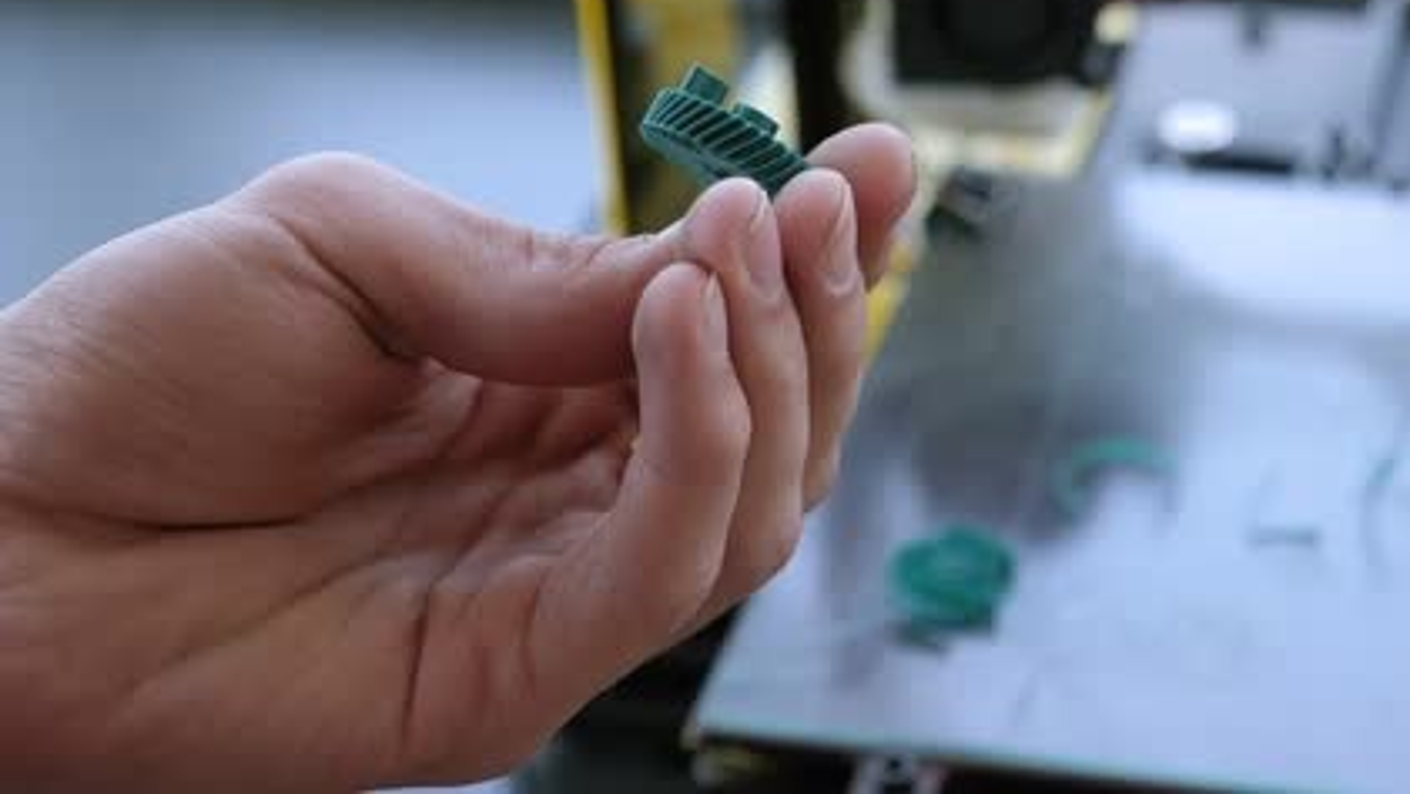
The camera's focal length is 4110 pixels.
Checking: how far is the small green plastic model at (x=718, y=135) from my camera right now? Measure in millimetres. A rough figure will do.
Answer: 533 mm
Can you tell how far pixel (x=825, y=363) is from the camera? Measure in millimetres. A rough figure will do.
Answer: 540 mm
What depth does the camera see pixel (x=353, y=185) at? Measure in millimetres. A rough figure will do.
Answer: 559 mm
